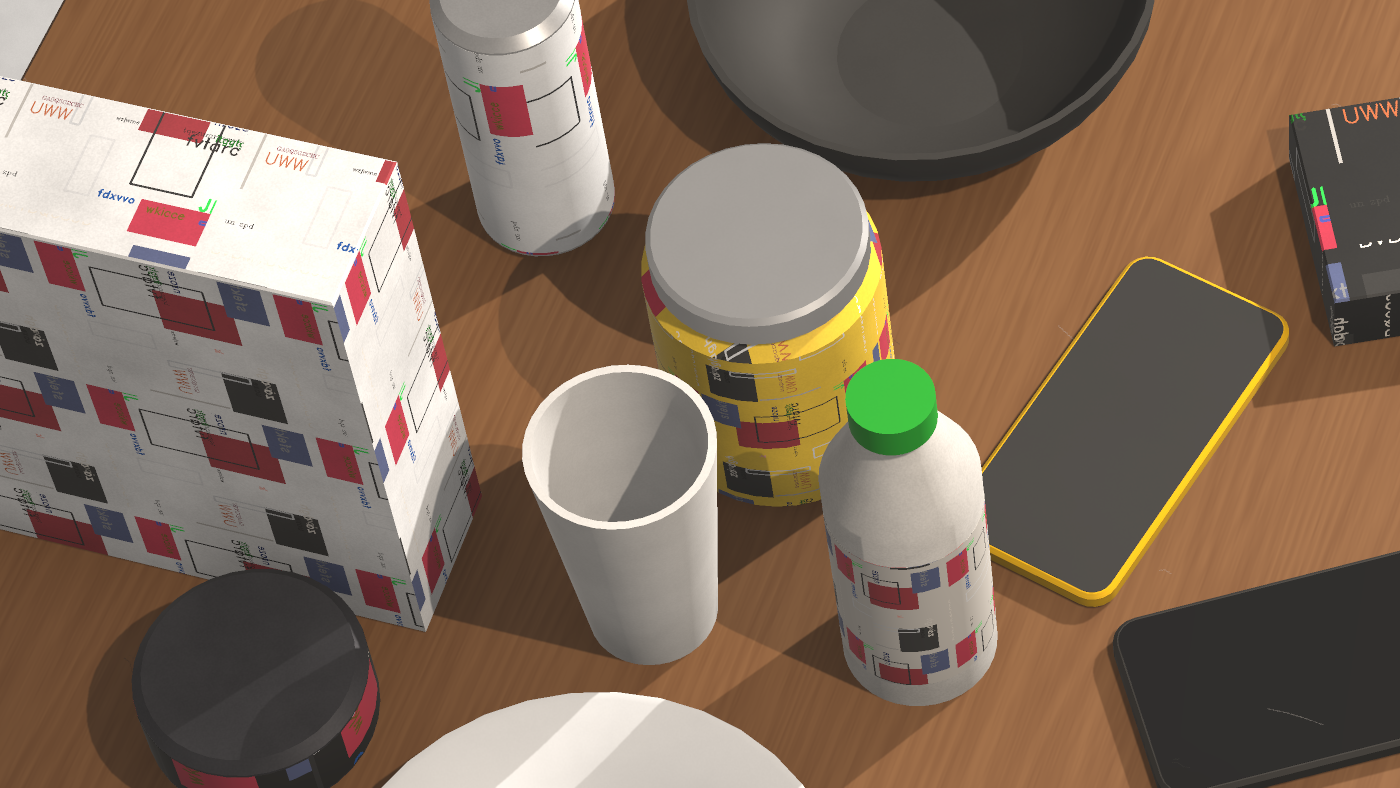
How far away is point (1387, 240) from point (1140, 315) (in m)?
0.094

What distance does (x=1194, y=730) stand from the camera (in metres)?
1.724

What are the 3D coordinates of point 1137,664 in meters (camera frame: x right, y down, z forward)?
(0.154, 0.095, 1.741)

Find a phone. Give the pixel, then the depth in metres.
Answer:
[1124,428], 1.796 metres

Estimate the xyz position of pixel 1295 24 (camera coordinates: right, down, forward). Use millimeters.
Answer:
(229, -142, 1900)

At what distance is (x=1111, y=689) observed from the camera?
68.73 inches

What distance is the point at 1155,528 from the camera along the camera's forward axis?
5.816ft

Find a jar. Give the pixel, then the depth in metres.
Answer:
[766,308], 1.706 metres

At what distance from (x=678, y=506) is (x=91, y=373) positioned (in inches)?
8.27

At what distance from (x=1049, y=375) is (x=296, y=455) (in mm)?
289

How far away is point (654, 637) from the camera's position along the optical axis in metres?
1.750

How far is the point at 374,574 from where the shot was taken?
1.762m

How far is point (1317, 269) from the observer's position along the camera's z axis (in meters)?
1.829

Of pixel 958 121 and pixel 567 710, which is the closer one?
pixel 567 710

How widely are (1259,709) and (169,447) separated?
0.393 m

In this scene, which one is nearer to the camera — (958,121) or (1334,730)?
(1334,730)

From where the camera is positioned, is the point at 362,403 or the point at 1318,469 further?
the point at 1318,469

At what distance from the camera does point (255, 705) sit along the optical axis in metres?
1.736

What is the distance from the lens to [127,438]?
173.7 cm
